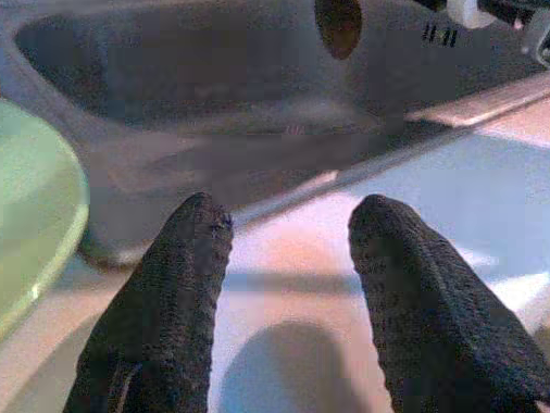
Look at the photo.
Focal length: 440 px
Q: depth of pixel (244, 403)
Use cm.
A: Around 10.2 cm.
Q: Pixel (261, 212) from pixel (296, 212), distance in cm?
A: Around 1.3 cm.
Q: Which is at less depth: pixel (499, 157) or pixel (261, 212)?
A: Pixel (261, 212).
